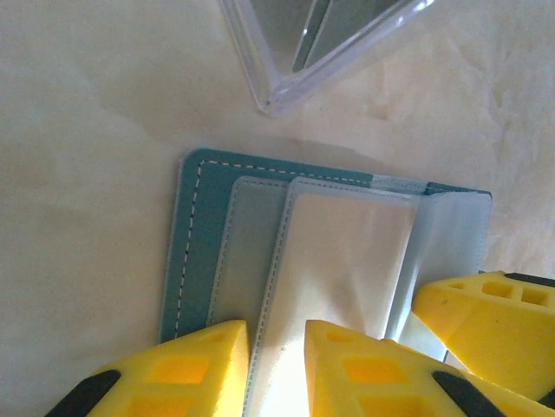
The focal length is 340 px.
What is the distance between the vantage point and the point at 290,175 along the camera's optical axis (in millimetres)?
91

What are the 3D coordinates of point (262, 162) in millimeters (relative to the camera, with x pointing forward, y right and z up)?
(87, -2, 12)

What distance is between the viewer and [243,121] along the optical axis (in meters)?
0.08

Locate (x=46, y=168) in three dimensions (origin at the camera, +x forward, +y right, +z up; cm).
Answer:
(6.2, -4.1, 0.8)

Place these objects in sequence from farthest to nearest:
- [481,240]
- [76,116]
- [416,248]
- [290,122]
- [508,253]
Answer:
[508,253] → [481,240] → [416,248] → [290,122] → [76,116]

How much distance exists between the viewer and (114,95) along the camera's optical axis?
0.215 ft

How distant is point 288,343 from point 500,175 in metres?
0.15

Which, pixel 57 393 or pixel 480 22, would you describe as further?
pixel 480 22

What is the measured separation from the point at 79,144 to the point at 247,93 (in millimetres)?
39

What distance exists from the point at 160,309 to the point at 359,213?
6.4 cm

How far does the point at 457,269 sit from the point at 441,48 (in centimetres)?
9.3

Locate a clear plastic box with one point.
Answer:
[321,52]

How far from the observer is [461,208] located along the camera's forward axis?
0.471 ft

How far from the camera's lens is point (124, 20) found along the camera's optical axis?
0.06 metres

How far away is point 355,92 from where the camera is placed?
10.3 cm

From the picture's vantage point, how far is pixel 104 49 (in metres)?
0.06

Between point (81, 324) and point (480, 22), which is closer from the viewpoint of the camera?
point (81, 324)

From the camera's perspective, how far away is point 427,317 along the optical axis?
14.4 cm
